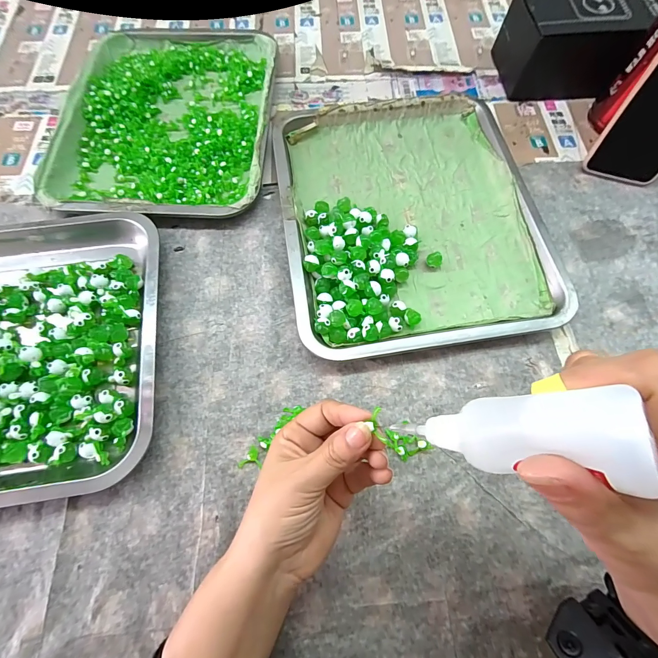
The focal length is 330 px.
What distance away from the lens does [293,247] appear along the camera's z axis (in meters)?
0.33

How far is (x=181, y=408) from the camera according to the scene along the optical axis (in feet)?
0.96

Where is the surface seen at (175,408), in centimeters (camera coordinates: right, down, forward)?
(-13.6, 7.1, 29.1)

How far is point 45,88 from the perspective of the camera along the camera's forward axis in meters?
0.43

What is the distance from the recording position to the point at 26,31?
1.554 feet

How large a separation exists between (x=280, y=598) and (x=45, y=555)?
196mm

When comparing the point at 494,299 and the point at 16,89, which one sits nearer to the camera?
the point at 494,299

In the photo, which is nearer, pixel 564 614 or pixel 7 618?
pixel 564 614

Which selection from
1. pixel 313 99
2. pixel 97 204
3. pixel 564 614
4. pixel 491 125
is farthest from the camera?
pixel 313 99

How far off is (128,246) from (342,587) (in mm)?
362

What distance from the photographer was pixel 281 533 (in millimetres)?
183

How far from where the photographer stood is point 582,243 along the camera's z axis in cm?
35.2

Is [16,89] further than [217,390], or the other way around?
[16,89]

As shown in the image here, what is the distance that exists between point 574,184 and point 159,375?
492 millimetres

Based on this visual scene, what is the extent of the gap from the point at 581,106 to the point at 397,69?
0.24m

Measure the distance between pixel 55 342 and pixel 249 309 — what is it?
174 mm

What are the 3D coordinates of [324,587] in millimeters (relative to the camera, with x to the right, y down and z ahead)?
(-3, 191, 243)

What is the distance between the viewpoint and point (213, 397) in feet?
0.96

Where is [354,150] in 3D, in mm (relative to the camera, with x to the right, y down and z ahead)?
(31, -216, 397)

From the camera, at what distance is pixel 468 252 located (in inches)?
13.64

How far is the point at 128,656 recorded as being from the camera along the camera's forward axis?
0.751 ft

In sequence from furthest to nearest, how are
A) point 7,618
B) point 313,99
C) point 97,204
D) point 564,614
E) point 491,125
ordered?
point 313,99
point 491,125
point 97,204
point 7,618
point 564,614

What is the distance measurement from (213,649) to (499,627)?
0.19m
